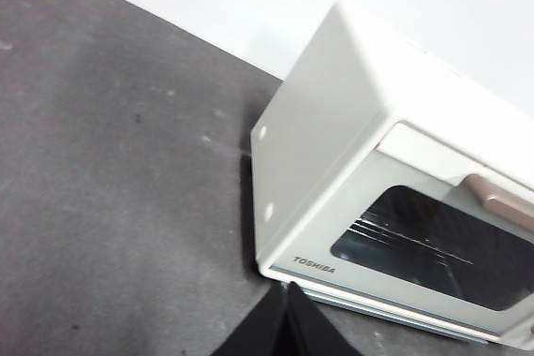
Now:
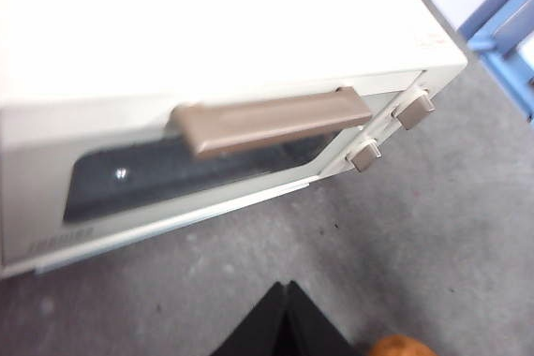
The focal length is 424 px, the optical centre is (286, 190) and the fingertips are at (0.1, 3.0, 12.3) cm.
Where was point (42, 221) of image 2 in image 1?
[324, 236]
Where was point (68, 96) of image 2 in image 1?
[432, 129]
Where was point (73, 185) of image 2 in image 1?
[365, 213]
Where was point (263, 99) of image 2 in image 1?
[522, 197]
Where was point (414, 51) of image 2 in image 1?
out of view
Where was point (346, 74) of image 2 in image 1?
out of view
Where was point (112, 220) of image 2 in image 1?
[351, 272]
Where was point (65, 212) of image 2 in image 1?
[338, 239]
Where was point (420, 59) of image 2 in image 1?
out of view
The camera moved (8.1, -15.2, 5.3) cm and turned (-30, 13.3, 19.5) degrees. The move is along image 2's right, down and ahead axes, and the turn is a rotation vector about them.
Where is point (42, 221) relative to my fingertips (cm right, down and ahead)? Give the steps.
Same point in image 1: (324, 236)
Lens distortion: small
Corrected for the turn = (324, 236) rotated by (30, -13.3, -19.5) degrees = (197, 7)
Shift in y = 7 - 221 = -214 px
Pixels from centre = 7 - 190 = -183 px
Depth = (focal length * move down - pixels from centre * move ahead) / shift = (424 * (-15.2) - (-183) * 5.3) / (-214) = (-6444.8 - (-969.9)) / (-214) = -5474.9 / (-214) = 25.6 cm
Right of the camera ~ -14.6 cm
Down from the camera ~ 1.8 cm
From the fingertips = (right, down, depth) - fingertips = (-14.6, 1.8, 25.6) - (0.1, 3.0, 12.3) = (-14.7, -1.2, 13.3) cm
Is that point where the fingertips would close? no
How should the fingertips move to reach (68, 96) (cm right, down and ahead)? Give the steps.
Same point in image 1: (432, 129)
Lens distortion: small
Corrected for the turn = (432, 129) rotated by (30, -13.3, -19.5) degrees = (275, -172)
Shift in y = -172 - 96 = -268 px
Pixels from centre = -172 - 190 = -362 px
Depth = (focal length * move down - pixels from centre * move ahead) / shift = (424 * (-15.2) - (-362) * 5.3) / (-268) = (-6444.8 - (-1918.6)) / (-268) = -4526.2 / (-268) = 16.9 cm
Right of the camera = (x - centre x) * depth / focal length = (68 - 286) * 16.9 / 424 = -8.7 cm
Down from the camera = (y - centre y) * depth / focal length = (96 - 190) * 16.9 / 424 = -3.7 cm
From the fingertips = (right, down, depth) - fingertips = (-8.7, -3.7, 16.9) - (0.1, 3.0, 12.3) = (-8.8, -6.7, 4.6) cm
Is that point where the fingertips would close? no
